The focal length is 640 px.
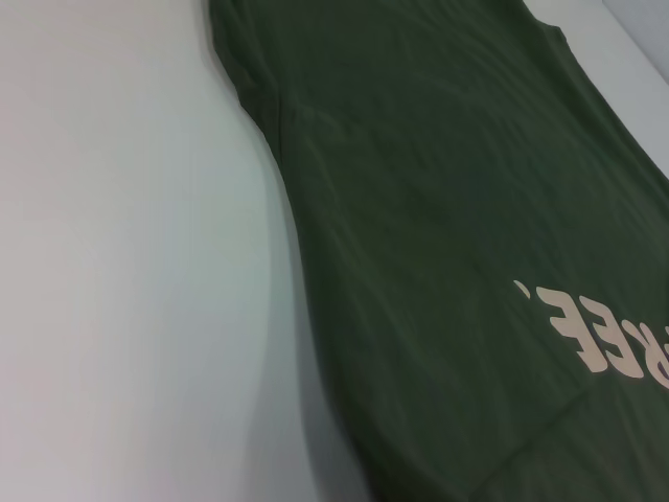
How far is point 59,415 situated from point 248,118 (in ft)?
0.60

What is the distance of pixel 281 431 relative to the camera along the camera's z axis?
22.9cm

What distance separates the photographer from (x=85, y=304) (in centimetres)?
21.5

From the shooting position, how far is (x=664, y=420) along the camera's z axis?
0.37 metres

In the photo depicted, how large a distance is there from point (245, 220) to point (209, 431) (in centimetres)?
10.0

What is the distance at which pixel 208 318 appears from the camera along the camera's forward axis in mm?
239

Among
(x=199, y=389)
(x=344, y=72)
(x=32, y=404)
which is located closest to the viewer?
(x=32, y=404)

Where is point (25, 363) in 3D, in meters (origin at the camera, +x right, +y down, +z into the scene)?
(-0.091, 0.033, 0.194)

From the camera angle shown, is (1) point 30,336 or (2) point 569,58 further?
(2) point 569,58

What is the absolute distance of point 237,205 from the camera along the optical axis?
0.28m

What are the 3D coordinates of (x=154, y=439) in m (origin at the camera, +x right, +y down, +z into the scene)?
(-0.054, 0.058, 0.202)

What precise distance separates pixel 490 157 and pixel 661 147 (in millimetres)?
426

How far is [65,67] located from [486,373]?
231 millimetres

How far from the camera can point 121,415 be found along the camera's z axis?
20.0 centimetres

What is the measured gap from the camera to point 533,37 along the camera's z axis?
0.68 metres

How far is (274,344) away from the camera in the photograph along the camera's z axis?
0.820 feet

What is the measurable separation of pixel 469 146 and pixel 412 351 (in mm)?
211

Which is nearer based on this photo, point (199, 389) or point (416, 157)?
point (199, 389)

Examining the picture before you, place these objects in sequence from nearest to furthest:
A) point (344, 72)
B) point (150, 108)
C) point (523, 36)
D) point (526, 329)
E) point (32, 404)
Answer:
point (32, 404) → point (150, 108) → point (526, 329) → point (344, 72) → point (523, 36)

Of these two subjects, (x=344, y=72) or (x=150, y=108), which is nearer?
(x=150, y=108)

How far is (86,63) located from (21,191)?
84 millimetres

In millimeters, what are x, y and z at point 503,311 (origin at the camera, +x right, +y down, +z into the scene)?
(94, 30, 340)

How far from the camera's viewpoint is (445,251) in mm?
344
